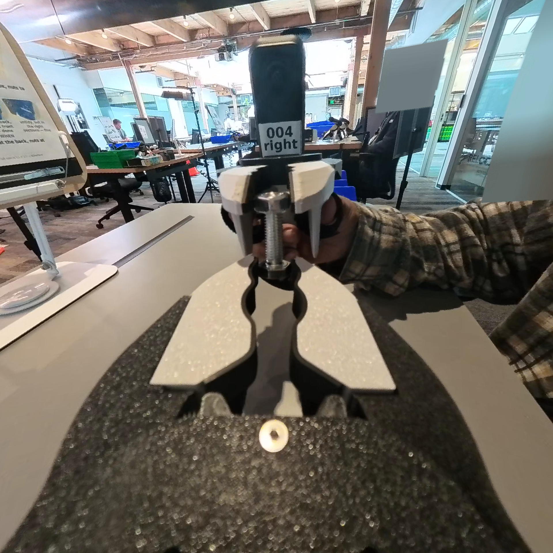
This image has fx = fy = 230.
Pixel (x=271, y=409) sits 8.2 inches from the camera.
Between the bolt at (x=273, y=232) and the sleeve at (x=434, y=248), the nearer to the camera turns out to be the bolt.
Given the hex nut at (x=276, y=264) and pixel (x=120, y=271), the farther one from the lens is pixel (x=120, y=271).
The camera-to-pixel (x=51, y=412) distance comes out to 8.5 inches.
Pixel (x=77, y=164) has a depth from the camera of 15.5 inches.
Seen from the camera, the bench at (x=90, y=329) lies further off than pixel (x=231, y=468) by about 10.4 inches.
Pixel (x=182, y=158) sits 97.8 inches from the camera.
